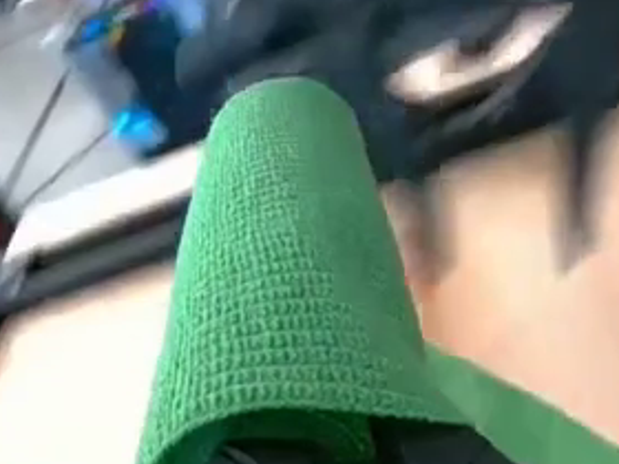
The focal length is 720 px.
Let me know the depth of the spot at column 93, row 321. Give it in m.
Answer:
0.614
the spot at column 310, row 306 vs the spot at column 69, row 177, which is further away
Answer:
spot at column 69, row 177
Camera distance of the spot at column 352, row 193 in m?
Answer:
0.126
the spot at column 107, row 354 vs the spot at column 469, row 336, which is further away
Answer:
spot at column 107, row 354
